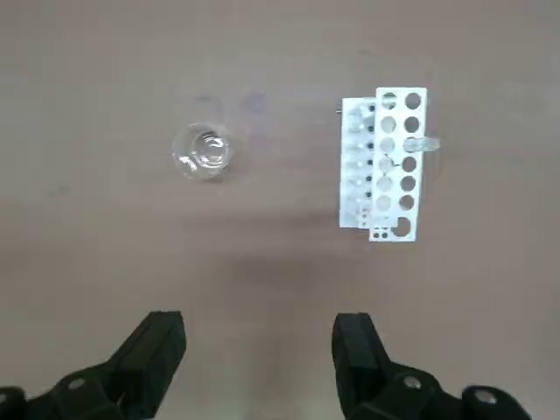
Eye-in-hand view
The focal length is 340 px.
Input: what is distance of the spot at (154, 164) to the camera
[cm] Return JSON.
Output: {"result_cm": 56.8}
Input: How far from the camera would you say the spot at (332, 22) is, in cm? Return JSON.
Output: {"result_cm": 53.6}
Input: Tell me how far it is between the spot at (287, 144) and the spot at (405, 44). [cm] Return JSON.
Output: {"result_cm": 25.0}
Input: The bare brown worktop at (281, 262) — depth, in cm? Return JSON.
Output: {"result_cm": 60.7}
Input: The spot at (228, 191) and the rack at (386, 163): which of them is farther from the lens? Return JSON.
Output: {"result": "spot at (228, 191)"}
